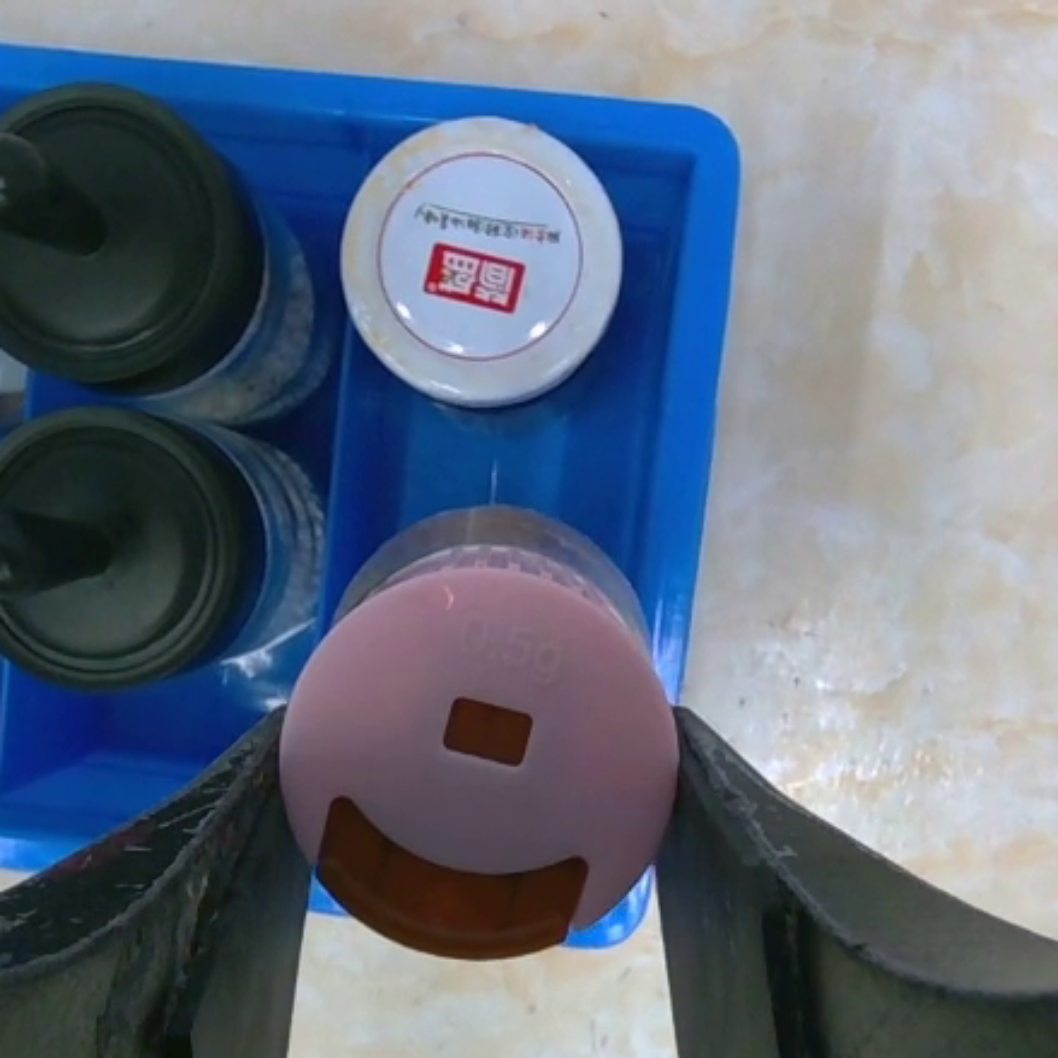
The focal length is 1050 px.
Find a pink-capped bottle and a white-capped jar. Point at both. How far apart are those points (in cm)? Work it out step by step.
Pink-capped bottle: at (480, 726), depth ~ 11.7 cm
White-capped jar: at (480, 263), depth ~ 22.5 cm
Offset in the image plane ~ 8.5 cm
Depth offset = 22.5 - 11.7 = 10.8 cm
Distance = sqrt(offset in the image plane**2 + depth offset**2) = sqrt(8.5**2 + 10.8**2) = 13.7 cm
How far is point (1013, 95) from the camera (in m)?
0.315
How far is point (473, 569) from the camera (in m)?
0.116
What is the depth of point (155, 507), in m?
0.218
